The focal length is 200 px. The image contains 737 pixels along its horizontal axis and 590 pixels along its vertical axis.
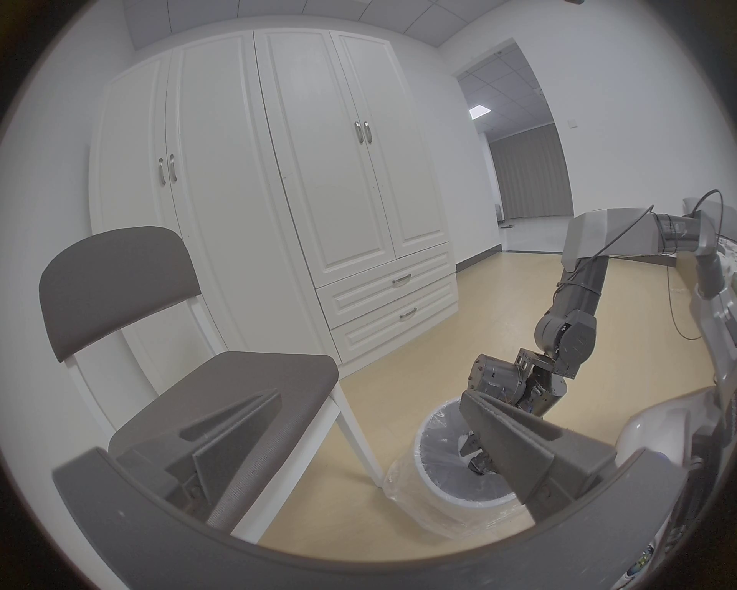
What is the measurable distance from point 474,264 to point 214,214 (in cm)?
231.5

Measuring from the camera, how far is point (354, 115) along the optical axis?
2.289 feet

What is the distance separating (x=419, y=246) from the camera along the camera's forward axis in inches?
38.15

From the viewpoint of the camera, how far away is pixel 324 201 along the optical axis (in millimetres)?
723

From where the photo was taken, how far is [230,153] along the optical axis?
0.525m

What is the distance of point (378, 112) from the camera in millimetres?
742

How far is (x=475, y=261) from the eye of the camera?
2.070m

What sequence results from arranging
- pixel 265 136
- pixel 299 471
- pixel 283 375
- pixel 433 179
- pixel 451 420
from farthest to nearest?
pixel 433 179, pixel 265 136, pixel 451 420, pixel 283 375, pixel 299 471

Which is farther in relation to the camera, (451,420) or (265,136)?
(265,136)

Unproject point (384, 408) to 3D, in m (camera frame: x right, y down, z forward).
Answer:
(0.060, 0.415, 0.672)

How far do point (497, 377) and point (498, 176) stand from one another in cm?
768.1

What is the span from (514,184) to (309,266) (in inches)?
287.71

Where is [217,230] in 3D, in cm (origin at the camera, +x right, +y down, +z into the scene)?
(-51.8, -22.6, 56.5)

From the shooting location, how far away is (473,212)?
195.5cm

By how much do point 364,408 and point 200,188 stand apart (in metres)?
0.999

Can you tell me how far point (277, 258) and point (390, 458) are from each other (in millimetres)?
756

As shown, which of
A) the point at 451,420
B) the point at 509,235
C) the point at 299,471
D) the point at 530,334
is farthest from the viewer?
the point at 509,235

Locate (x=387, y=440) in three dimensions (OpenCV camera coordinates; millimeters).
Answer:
(59, 457, 544)

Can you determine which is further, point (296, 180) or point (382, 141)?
point (382, 141)

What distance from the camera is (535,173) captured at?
4.288 m

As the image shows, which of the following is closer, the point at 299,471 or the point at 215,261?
the point at 299,471

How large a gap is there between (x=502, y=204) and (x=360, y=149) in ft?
22.603

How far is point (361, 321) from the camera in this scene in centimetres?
88.5
